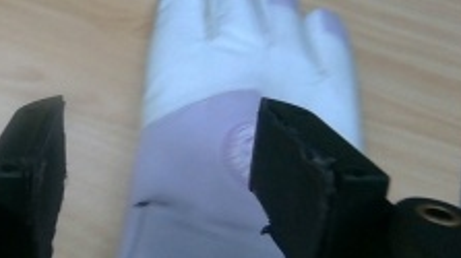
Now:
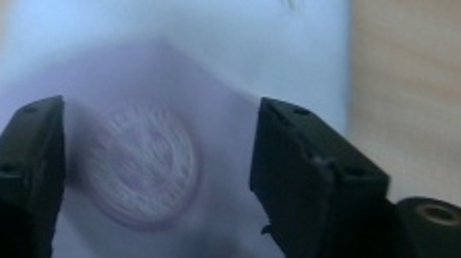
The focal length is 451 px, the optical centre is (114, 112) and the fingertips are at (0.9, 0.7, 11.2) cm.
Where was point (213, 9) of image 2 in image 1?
[279, 73]
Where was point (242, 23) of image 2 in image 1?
[296, 81]
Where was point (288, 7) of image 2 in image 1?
[321, 73]
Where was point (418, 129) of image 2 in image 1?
[402, 149]
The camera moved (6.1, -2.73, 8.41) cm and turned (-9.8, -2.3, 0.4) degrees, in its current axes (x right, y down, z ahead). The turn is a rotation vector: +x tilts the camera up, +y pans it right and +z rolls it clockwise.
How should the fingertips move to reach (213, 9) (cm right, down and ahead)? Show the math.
In image 1: (279, 73)
Lens distortion: small
Corrected for the turn = (279, 73) rotated by (9.8, 2.3, -0.4) degrees = (305, -9)
Disparity in x = 305 - 213 = 92 px
Pixels from centre = 305 - 114 = 191 px
Depth = (focal length * move right - pixels from centre * move ahead) / disparity = (451 * 6.1 - 191 * 8.41) / 92 = (2751.1 - 1606.31) / 92 = 1144.79 / 92 = 12.4 cm
Right of the camera = (x - centre x) * depth / focal length = (213 - 114) * 12.4 / 451 = 2.7 cm
Down from the camera = (y - centre y) * depth / focal length = (9 - 112) * 12.4 / 451 = -2.8 cm
Offset = (right, down, depth) - fingertips = (2.7, -2.8, 12.4) - (0.9, 0.7, 11.2) = (1.8, -3.5, 1.2) cm
If I closed now, would that point be between the fingertips? no
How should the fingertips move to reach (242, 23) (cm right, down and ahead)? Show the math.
In image 1: (296, 81)
Lens distortion: small
Corrected for the turn = (296, 81) rotated by (9.8, 2.3, -0.4) degrees = (322, -1)
Disparity in x = 322 - 242 = 80 px
Pixels from centre = 322 - 114 = 208 px
Depth = (focal length * move right - pixels from centre * move ahead) / disparity = (451 * 6.1 - 208 * 8.41) / 80 = (2751.1 - 1749.28) / 80 = 1001.82 / 80 = 12.5 cm
Right of the camera = (x - centre x) * depth / focal length = (242 - 114) * 12.5 / 451 = 3.5 cm
Down from the camera = (y - centre y) * depth / focal length = (23 - 112) * 12.5 / 451 = -2.5 cm
Offset = (right, down, depth) - fingertips = (3.5, -2.5, 12.5) - (0.9, 0.7, 11.2) = (2.6, -3.2, 1.3) cm
If I closed now, would that point be between the fingertips? no
